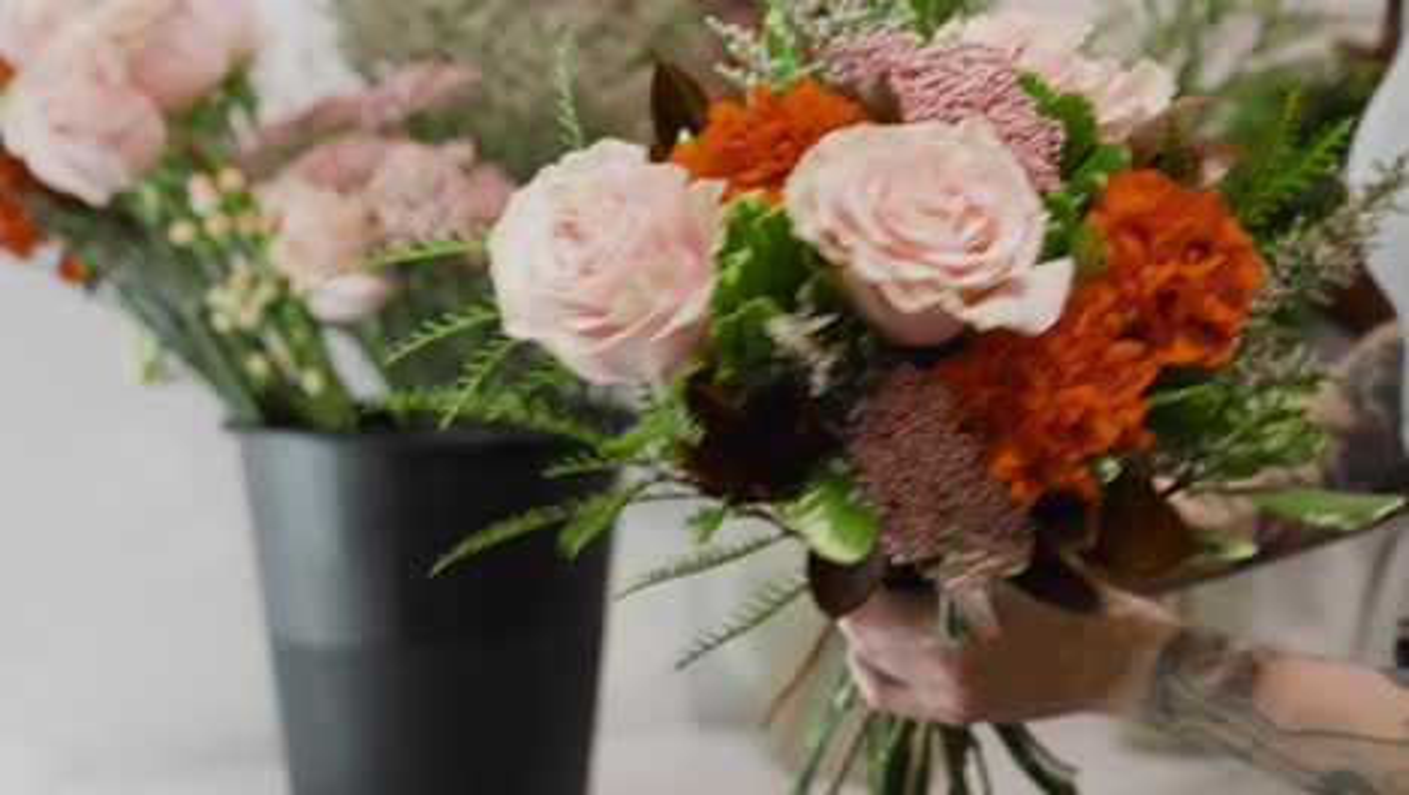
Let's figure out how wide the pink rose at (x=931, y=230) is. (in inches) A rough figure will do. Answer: Somewhere near 3 inches.
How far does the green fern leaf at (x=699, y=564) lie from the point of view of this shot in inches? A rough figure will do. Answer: Maybe 32 inches.
